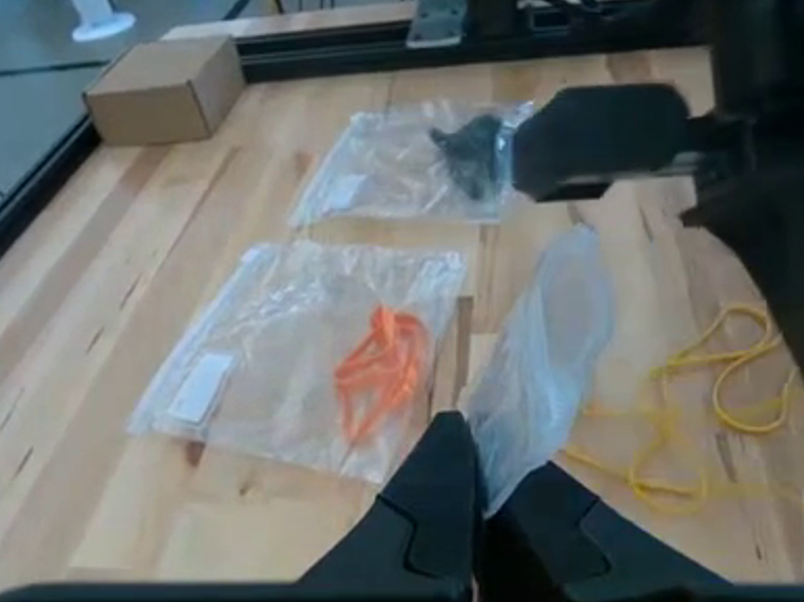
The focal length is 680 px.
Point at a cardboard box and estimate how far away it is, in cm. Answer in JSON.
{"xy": [161, 96], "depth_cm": 57.0}
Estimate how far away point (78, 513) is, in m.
0.328
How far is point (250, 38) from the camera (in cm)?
68.8
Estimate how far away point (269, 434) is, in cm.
34.5
